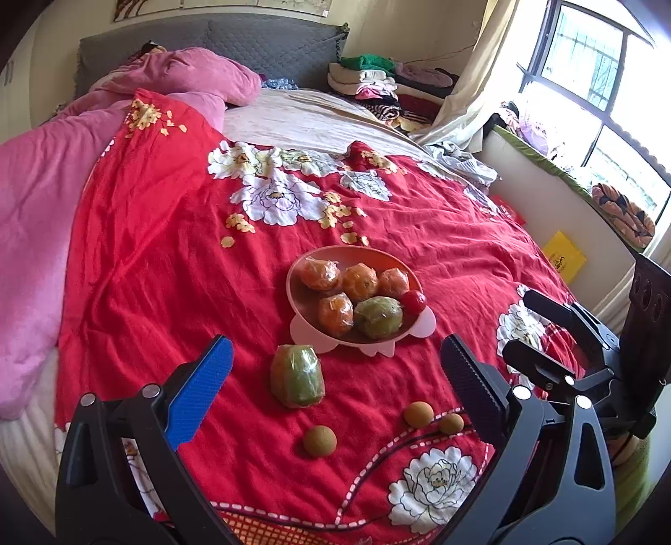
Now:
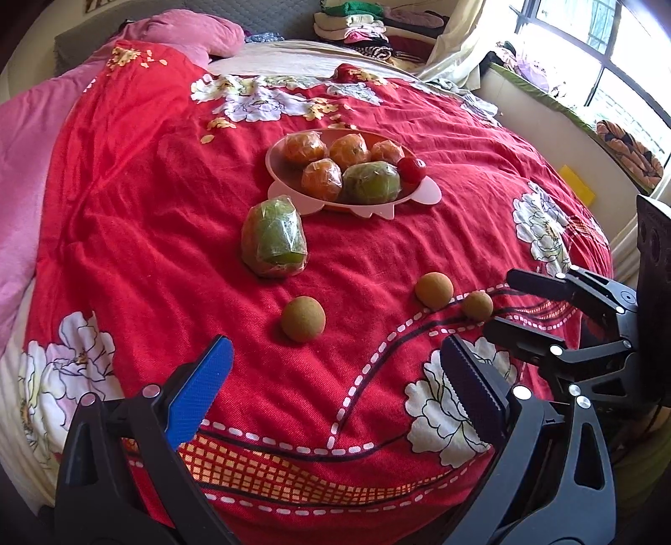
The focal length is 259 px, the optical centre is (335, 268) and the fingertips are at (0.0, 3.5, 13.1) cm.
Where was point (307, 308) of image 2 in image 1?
[325, 436]
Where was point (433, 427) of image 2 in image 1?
[407, 510]
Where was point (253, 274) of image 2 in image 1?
[281, 405]
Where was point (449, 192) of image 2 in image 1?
[443, 319]
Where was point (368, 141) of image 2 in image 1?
[378, 268]
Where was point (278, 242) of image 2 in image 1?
[305, 391]
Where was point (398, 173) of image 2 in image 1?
[401, 309]
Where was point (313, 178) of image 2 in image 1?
[329, 317]
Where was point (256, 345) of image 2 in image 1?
[286, 460]
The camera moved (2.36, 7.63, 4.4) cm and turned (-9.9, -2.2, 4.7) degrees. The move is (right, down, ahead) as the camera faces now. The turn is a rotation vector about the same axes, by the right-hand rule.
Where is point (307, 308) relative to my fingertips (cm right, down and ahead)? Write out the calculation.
Same point in image 1: (325, 436)
Lens distortion: too large to triangulate
Depth by eye ≈ 14.4 cm
Right of the camera = (x - centre x) · depth / focal length = (307 - 335) · 14.4 / 259 = -1.6 cm
Down from the camera = (y - centre y) · depth / focal length = (308 - 268) · 14.4 / 259 = 2.2 cm
From the fingertips = (right, down, depth) - fingertips = (-1.6, 2.2, 14.4) - (0.0, 3.5, 13.1) = (-1.6, -1.3, 1.3) cm
Would closing now pinch that exact spot? no
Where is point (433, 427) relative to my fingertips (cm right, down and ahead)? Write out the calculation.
Same point in image 1: (407, 510)
Lens distortion: too large to triangulate
Depth by eye ≈ 12.1 cm
Right of the camera ≈ 5.7 cm
Down from the camera ≈ 9.2 cm
From the fingertips = (right, down, depth) - fingertips = (5.7, 9.2, 12.1) - (0.0, 3.5, 13.1) = (5.7, 5.7, -1.0) cm
Would closing now pinch that exact spot? no
